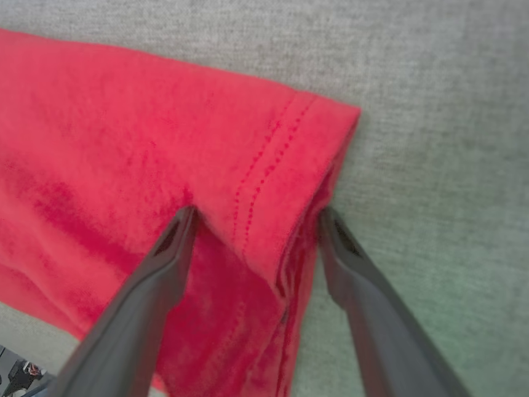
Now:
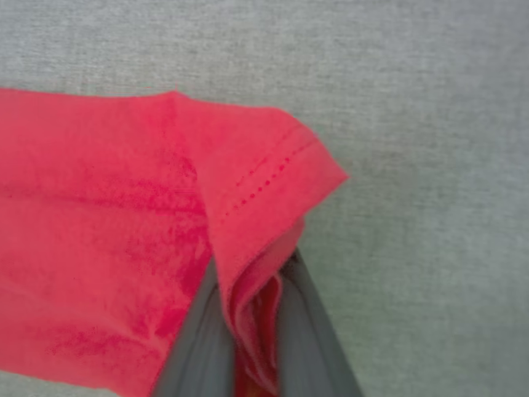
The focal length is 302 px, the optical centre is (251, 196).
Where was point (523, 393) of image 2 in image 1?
out of view
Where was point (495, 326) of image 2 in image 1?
out of view
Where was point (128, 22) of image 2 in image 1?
out of view
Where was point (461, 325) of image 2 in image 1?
out of view
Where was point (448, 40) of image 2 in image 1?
out of view
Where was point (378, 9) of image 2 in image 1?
out of view
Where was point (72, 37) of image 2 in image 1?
out of view
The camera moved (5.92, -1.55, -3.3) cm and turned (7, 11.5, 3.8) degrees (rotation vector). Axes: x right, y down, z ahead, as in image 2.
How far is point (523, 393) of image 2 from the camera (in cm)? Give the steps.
Match in image 1: out of view, so can't triangulate
Depth ~ 11.1 cm
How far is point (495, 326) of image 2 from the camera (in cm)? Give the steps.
Match in image 1: out of view, so can't triangulate
Depth ~ 11.4 cm
